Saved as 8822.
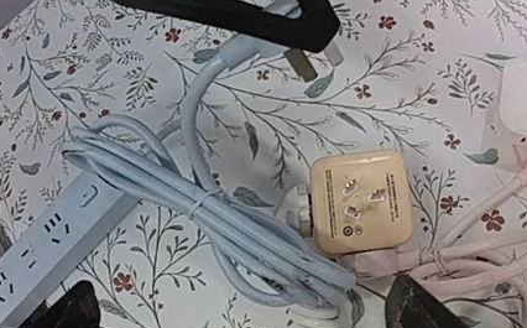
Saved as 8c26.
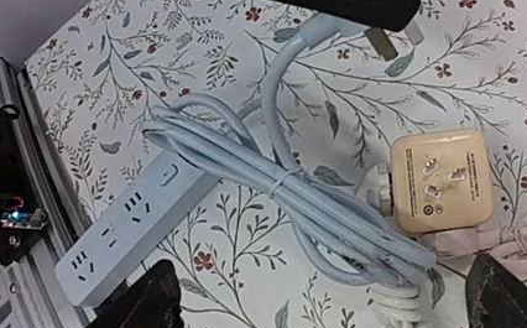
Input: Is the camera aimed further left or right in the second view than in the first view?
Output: left
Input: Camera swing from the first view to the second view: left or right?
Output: left
